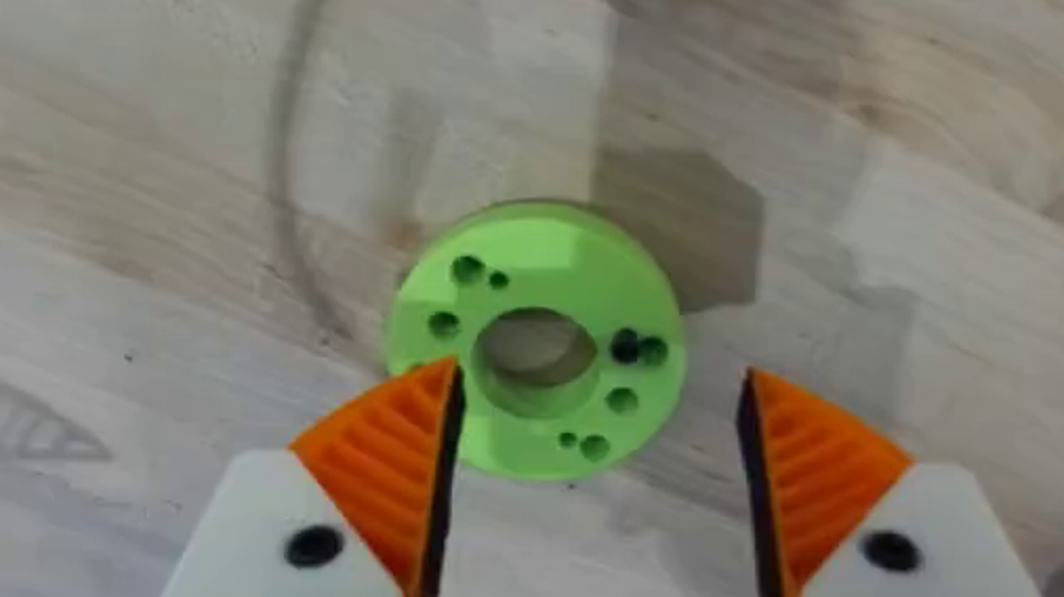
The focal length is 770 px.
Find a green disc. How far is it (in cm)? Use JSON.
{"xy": [535, 255], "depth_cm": 21.1}
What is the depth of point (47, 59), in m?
0.209
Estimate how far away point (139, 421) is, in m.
0.264
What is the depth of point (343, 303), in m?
0.241
